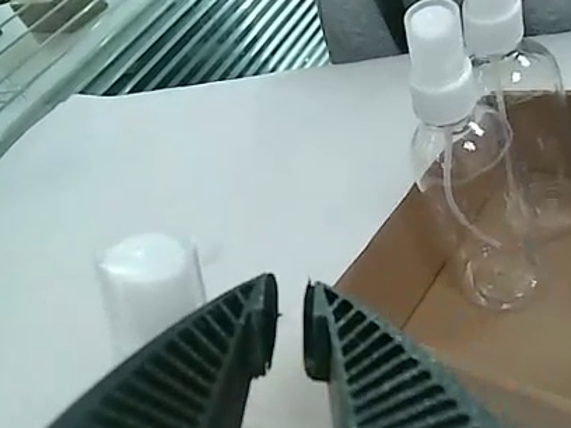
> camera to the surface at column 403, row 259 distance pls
roughly 0.32 metres
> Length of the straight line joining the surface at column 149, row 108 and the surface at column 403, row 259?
roughly 0.45 metres
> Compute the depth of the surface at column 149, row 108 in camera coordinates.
roughly 0.70 metres
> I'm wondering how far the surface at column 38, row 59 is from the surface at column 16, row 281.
roughly 0.42 metres
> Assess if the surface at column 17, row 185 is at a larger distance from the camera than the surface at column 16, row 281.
yes
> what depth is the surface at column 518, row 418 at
roughly 0.22 metres
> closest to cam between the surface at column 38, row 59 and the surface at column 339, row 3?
the surface at column 339, row 3
